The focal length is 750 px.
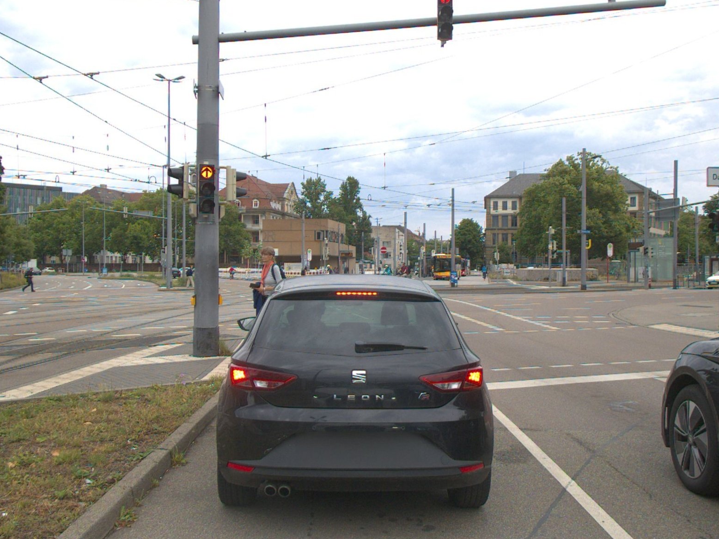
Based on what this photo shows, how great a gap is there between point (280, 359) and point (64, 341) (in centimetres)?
1384

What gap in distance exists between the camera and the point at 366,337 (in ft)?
14.3

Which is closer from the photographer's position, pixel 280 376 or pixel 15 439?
pixel 280 376

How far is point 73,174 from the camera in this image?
32.6m

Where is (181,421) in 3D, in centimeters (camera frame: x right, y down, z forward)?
(-163, 132, 681)

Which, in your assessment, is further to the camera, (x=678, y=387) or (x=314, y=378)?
(x=678, y=387)

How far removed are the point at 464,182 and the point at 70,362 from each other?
26619 mm

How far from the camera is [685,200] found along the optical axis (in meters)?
51.9

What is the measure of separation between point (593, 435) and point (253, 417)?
419cm

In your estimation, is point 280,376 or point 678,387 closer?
point 280,376

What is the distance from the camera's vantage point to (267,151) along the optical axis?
27.9 metres

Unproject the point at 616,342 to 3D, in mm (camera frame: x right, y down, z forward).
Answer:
(5935, 1601, 17271)

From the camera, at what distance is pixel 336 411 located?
4.15 metres

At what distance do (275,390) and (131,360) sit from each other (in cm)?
907

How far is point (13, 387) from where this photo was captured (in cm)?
966

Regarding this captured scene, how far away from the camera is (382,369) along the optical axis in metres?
4.13

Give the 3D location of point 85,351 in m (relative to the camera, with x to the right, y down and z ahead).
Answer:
(-5.28, 1.51, 14.37)

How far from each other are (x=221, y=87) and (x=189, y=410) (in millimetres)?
7069

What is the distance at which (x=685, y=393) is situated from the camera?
5603 mm

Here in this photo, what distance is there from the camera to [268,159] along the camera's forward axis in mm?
28064

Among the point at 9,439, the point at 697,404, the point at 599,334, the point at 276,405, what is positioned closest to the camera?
the point at 276,405

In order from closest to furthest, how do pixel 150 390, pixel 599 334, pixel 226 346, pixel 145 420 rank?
pixel 145 420 → pixel 150 390 → pixel 226 346 → pixel 599 334

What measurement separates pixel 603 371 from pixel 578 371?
1.25ft
